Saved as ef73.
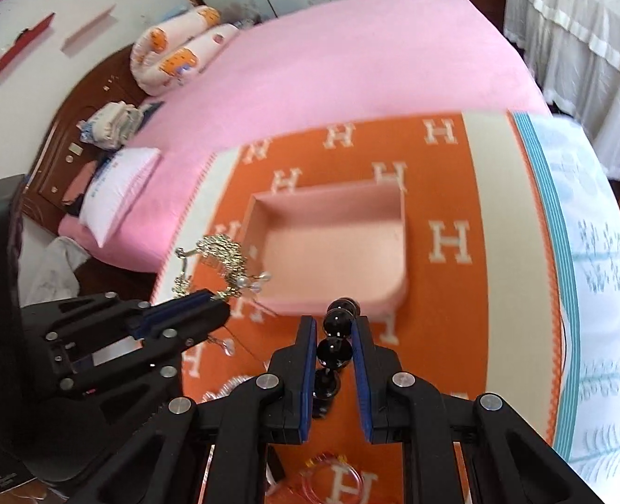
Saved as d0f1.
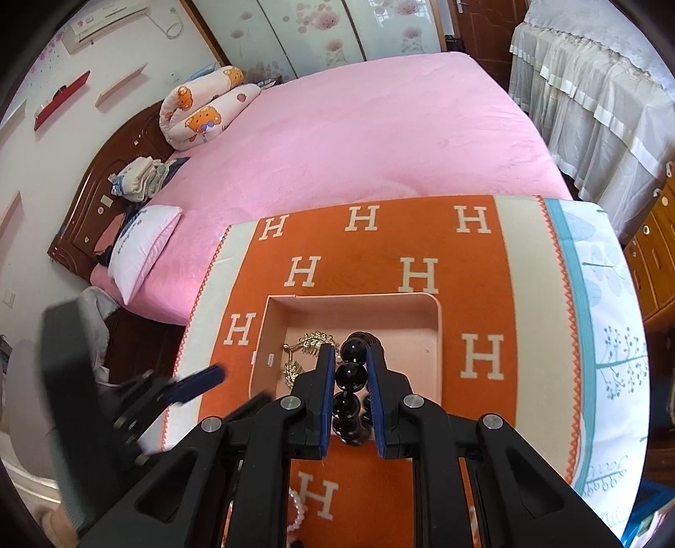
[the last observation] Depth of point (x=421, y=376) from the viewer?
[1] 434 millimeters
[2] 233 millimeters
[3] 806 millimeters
[2] 233 millimeters
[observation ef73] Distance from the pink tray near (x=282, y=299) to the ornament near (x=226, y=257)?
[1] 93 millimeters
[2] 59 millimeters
[1] 93 millimeters
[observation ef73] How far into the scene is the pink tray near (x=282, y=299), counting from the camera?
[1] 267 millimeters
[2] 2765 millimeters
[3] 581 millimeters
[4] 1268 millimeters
[1] 267 millimeters
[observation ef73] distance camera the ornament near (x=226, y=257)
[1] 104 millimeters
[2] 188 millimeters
[2] 188 millimeters
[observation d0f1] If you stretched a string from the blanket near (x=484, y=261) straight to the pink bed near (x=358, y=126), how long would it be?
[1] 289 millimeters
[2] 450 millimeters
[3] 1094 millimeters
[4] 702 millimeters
[4] 702 millimeters
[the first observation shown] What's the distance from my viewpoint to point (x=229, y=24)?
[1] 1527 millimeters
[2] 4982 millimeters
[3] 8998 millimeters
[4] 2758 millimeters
[1] 1527 millimeters
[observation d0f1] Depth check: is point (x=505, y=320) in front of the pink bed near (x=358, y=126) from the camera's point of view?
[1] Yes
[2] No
[1] Yes
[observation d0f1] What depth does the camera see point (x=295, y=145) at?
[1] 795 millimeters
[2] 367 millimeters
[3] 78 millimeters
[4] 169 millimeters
[1] 795 millimeters
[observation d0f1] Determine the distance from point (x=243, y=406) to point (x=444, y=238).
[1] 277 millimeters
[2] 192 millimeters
[1] 277 millimeters
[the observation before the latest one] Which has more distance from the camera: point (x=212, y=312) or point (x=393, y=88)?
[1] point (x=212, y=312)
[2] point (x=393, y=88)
[2] point (x=393, y=88)
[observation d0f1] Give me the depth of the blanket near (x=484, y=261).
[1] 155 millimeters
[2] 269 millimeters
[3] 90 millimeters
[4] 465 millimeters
[2] 269 millimeters
